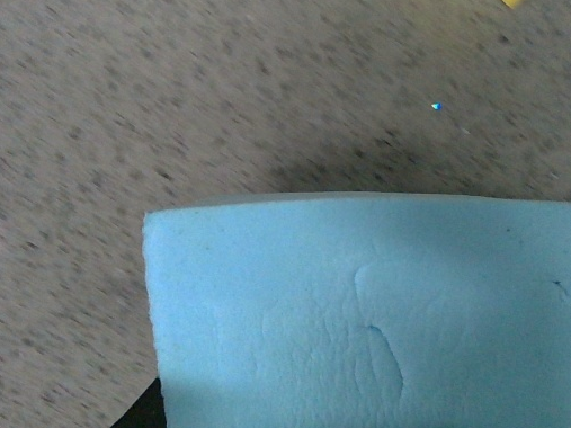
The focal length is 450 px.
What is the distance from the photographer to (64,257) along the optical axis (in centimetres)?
15.4

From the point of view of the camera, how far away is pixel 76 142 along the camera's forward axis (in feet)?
0.505

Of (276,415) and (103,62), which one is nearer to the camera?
(276,415)

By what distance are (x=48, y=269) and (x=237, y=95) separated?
0.287 ft

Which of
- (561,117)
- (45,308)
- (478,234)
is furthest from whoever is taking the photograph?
(45,308)

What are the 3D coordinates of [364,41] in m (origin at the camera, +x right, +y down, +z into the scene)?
(0.025, -0.055, 0.143)

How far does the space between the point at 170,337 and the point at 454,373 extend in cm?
3.9

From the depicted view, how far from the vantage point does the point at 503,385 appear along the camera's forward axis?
6.0cm

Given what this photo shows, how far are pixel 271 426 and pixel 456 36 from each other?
128mm

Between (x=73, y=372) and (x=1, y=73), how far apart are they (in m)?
0.106

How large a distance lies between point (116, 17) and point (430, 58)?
105mm

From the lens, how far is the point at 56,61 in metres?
0.155

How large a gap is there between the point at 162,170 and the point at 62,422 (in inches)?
3.68

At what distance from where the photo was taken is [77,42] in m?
0.155

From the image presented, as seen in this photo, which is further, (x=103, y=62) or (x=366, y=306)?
(x=103, y=62)

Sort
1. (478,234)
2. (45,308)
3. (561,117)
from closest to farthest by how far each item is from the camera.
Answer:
(478,234) → (561,117) → (45,308)

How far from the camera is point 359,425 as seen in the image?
0.198 feet

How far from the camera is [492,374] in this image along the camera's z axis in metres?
0.060

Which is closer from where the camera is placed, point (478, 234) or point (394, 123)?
point (478, 234)

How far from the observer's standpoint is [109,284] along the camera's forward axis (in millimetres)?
152

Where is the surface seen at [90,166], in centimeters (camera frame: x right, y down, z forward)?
(-6.6, -1.6, 15.3)

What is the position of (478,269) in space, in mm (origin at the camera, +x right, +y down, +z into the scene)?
(26, 7, 59)

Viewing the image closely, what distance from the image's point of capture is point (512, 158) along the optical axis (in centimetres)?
13.7
